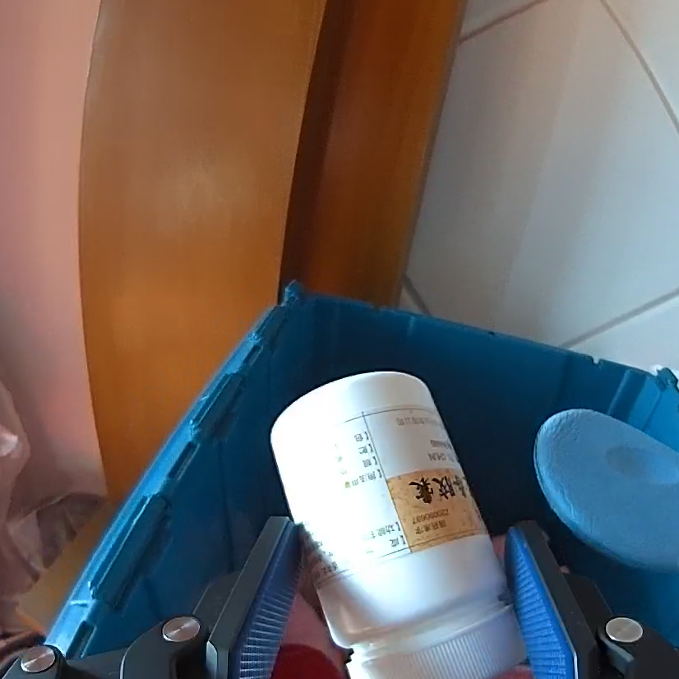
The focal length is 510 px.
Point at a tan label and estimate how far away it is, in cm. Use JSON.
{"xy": [438, 507], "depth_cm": 11.0}
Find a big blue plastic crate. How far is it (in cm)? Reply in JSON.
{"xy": [218, 461], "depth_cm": 27.5}
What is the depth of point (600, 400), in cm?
51.3
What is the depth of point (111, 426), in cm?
68.4
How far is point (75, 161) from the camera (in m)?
0.671
